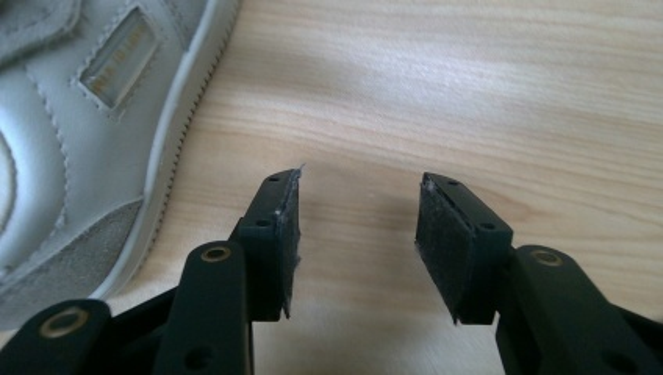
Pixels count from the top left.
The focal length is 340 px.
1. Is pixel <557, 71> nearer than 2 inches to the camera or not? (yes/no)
no
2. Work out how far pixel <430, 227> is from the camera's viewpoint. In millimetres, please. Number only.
93
